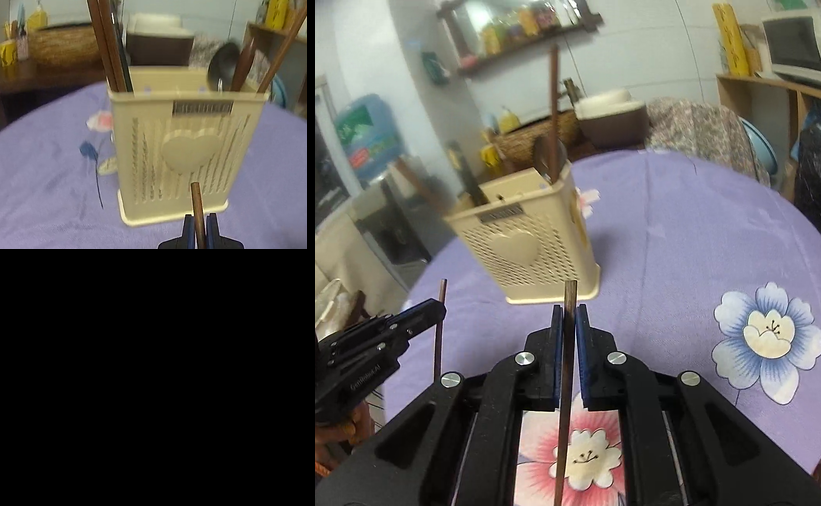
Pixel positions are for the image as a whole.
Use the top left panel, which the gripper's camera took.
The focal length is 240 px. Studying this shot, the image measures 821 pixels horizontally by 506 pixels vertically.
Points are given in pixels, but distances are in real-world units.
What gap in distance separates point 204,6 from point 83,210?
46.96 inches

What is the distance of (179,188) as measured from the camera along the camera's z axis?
0.240 m

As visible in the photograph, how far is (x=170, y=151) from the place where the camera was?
20.9 cm

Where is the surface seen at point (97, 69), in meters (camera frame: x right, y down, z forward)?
(-0.191, -0.185, 0.776)

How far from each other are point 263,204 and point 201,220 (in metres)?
0.211

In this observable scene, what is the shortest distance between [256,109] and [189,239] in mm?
151

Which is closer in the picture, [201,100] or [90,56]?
[201,100]

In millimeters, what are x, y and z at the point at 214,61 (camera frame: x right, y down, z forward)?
(60, -67, 238)

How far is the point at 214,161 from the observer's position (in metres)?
0.228

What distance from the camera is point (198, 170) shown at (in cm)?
22.9

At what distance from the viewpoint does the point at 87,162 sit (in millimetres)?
345

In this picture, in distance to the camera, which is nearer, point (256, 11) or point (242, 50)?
point (242, 50)

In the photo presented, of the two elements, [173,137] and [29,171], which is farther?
[29,171]

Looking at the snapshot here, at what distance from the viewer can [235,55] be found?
0.749ft

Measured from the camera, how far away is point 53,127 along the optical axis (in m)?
0.430

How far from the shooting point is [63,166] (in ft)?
1.096

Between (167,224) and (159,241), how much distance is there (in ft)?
0.082
